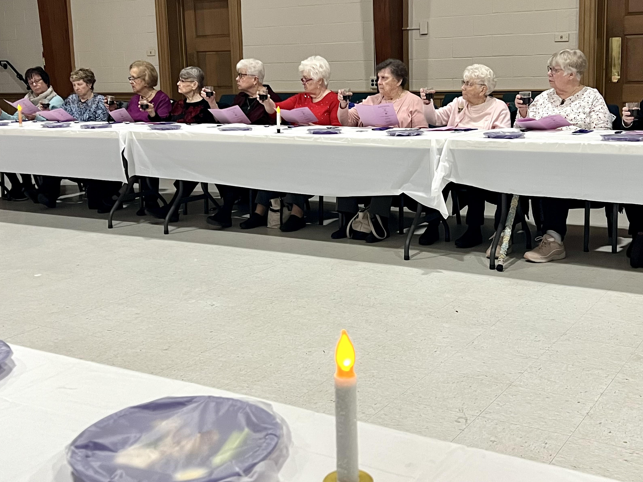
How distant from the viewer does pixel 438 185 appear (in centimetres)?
358

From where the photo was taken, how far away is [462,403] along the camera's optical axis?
217 centimetres

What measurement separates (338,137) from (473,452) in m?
3.05

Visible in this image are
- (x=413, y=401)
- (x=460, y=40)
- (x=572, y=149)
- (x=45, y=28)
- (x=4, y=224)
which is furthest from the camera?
(x=45, y=28)

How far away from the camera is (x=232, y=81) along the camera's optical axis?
26.1 feet

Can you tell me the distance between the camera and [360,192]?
384cm

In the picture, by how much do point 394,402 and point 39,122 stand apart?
399 cm

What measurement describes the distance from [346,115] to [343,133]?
78 cm

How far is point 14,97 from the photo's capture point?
9334 millimetres

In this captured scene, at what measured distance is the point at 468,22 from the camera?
6516 millimetres

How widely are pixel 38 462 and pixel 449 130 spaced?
11.2ft

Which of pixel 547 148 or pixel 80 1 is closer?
pixel 547 148

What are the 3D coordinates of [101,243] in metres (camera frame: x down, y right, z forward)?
(0.01, -1.23, 4.44)

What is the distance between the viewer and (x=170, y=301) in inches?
128

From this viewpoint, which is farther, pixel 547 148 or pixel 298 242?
pixel 298 242

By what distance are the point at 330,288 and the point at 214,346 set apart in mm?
812

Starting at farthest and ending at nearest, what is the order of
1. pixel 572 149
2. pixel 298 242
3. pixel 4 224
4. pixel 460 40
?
pixel 460 40, pixel 4 224, pixel 298 242, pixel 572 149

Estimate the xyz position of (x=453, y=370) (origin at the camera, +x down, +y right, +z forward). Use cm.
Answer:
(40, 41, 242)

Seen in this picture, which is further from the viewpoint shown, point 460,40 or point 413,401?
point 460,40

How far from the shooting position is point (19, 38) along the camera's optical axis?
9.16 m

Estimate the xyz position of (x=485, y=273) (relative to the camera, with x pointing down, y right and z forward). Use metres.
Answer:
(0.15, 0.75, 3.56)

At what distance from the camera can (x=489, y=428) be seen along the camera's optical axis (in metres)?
2.02

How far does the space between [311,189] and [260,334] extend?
132 centimetres
